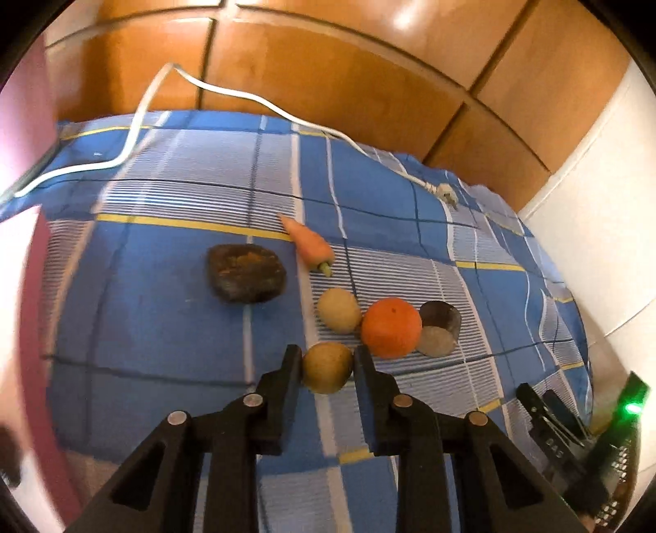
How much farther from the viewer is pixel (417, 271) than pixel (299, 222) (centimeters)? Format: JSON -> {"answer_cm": 3.2}
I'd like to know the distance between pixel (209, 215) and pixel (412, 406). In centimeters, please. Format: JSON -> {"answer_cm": 17.7}
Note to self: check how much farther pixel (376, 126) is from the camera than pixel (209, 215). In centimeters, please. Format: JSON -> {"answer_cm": 16.2}
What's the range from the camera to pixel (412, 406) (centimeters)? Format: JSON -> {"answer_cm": 7.0}
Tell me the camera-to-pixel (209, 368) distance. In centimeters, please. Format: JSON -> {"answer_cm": 11.9}
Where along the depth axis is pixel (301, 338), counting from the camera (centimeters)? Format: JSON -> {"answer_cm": 14.9}
